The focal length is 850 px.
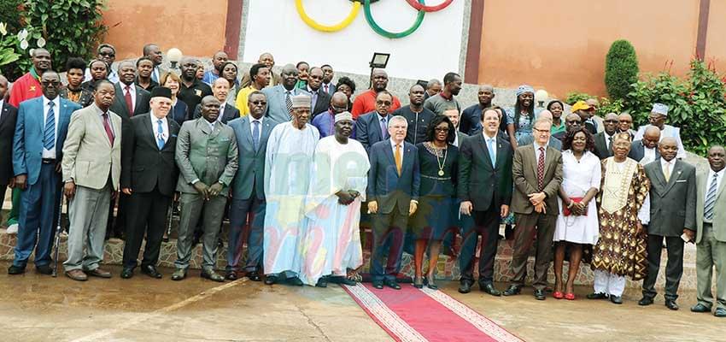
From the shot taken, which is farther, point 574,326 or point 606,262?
point 606,262

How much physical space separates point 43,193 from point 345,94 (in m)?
3.28

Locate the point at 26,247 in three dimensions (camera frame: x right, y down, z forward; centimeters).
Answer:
(-315, 72, 796)

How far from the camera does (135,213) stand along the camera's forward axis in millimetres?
8133

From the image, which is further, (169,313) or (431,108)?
(431,108)

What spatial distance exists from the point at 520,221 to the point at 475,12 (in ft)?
25.1

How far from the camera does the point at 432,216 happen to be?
862cm

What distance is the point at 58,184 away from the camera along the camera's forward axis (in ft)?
26.5

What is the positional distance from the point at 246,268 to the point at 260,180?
2.89 ft

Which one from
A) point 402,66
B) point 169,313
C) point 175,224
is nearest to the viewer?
point 169,313

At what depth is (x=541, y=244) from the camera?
8.69 m

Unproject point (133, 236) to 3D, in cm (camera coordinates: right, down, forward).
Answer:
(-221, 63, 816)

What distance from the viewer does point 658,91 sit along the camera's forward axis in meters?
14.9

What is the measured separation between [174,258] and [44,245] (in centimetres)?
137

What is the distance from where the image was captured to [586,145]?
28.6ft

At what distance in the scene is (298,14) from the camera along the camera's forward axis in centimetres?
1470

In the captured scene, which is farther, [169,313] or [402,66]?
[402,66]

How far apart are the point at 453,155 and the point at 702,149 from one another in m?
7.79

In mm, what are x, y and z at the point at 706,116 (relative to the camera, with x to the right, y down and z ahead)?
(5994, -946, 14789)

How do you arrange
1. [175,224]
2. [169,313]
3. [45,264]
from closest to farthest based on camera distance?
[169,313], [45,264], [175,224]

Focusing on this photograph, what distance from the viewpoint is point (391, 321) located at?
22.9 ft

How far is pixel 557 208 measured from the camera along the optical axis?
855cm

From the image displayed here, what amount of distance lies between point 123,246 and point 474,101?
320 inches
